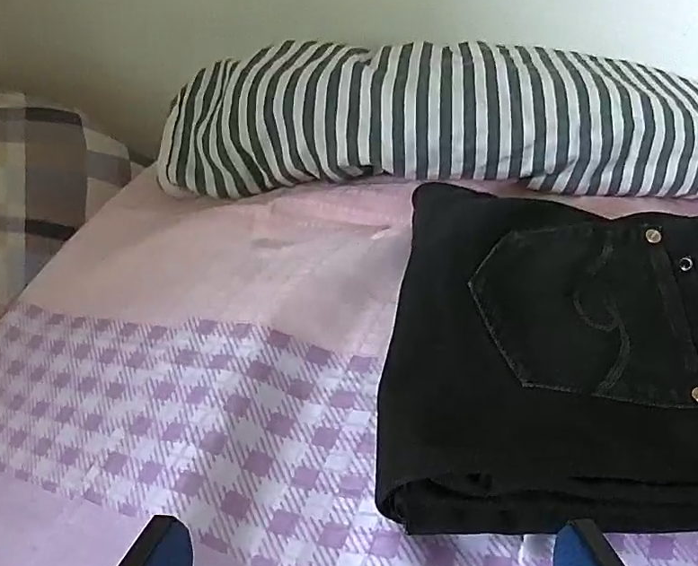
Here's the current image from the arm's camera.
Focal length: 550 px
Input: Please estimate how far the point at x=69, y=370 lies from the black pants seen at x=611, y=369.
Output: 0.324 metres.
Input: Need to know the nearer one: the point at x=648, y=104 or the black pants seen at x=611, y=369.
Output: The black pants seen at x=611, y=369.
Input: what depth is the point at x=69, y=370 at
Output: 0.327 metres.
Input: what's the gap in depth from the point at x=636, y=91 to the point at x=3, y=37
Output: 0.261 metres.
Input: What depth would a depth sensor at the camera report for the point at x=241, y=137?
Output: 0.451 metres.
